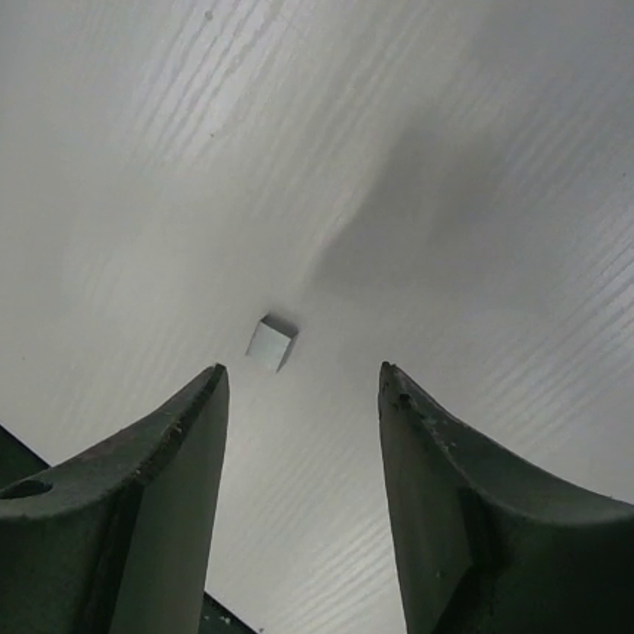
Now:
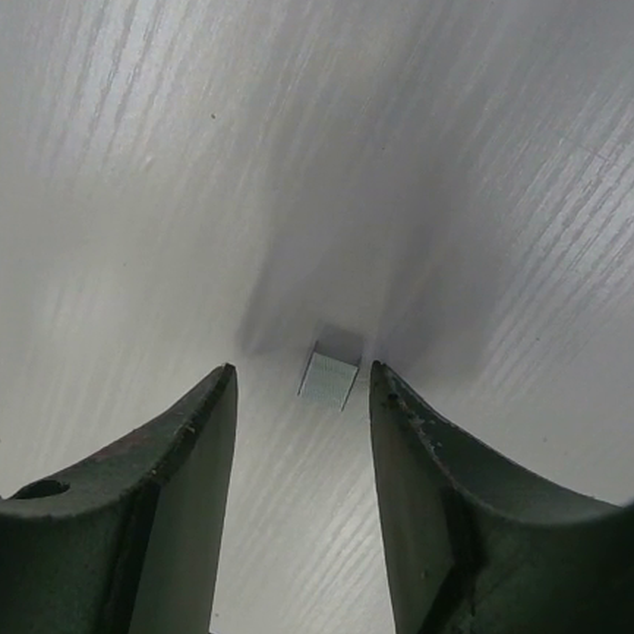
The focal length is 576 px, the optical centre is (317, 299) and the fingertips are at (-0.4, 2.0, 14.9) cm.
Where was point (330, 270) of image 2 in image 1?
[278, 260]
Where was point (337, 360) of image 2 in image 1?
[275, 331]
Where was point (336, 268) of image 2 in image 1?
[283, 260]
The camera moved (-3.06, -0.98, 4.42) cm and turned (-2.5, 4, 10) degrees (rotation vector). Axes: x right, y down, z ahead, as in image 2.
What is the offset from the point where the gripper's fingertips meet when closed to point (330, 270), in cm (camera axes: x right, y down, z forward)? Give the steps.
Match in image 1: (278, 260)
Lens distortion: small
Corrected for the turn = (278, 260) rotated by (2.5, -4, -10) degrees = (229, 245)
Disparity in x = 229 - 330 = -101 px
Pixels from centre = 229 - 317 = -88 px
Depth = (focal length * move right - pixels from centre * move ahead) / disparity = (576 * (-3.06) - (-88) * 4.42) / (-101) = (-1762.56 - (-388.96)) / (-101) = -1373.6 / (-101) = 13.6 cm
Right of the camera = (x - centre x) * depth / focal length = (330 - 317) * 13.6 / 576 = 0.3 cm
Down from the camera = (y - centre y) * depth / focal length = (270 - 299) * 13.6 / 576 = -0.7 cm
Offset = (right, down, depth) - fingertips = (0.3, -0.7, 13.6) - (-0.4, 2.0, 14.9) = (0.7, -2.7, -1.3) cm
Between the fingers? no
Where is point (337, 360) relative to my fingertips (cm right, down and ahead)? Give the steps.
Match in image 1: (275, 331)
Lens distortion: small
Corrected for the turn = (275, 331) rotated by (2.5, -4, -10) degrees = (239, 316)
Disparity in x = 239 - 337 = -98 px
Pixels from centre = 239 - 317 = -78 px
Depth = (focal length * move right - pixels from centre * move ahead) / disparity = (576 * (-3.06) - (-78) * 4.42) / (-98) = (-1762.56 - (-344.76)) / (-98) = -1417.8 / (-98) = 14.5 cm
Right of the camera = (x - centre x) * depth / focal length = (337 - 317) * 14.5 / 576 = 0.5 cm
Down from the camera = (y - centre y) * depth / focal length = (360 - 299) * 14.5 / 576 = 1.5 cm
Offset = (right, down, depth) - fingertips = (0.5, 1.5, 14.5) - (-0.4, 2.0, 14.9) = (0.9, -0.5, -0.4) cm
Between the fingers? yes
